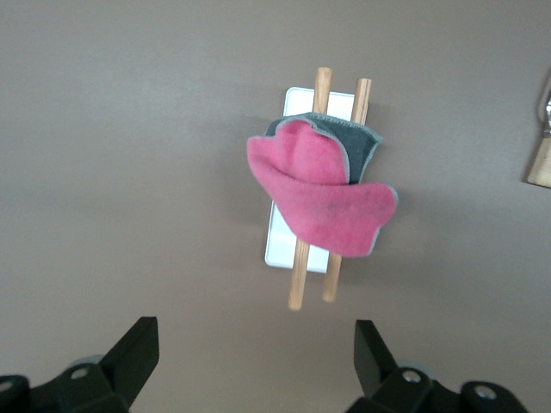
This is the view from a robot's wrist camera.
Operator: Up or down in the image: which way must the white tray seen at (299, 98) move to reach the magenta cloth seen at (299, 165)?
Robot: Down.
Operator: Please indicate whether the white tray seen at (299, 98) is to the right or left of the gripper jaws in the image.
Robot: Right.
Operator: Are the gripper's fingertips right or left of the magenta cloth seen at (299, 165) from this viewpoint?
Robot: Left.
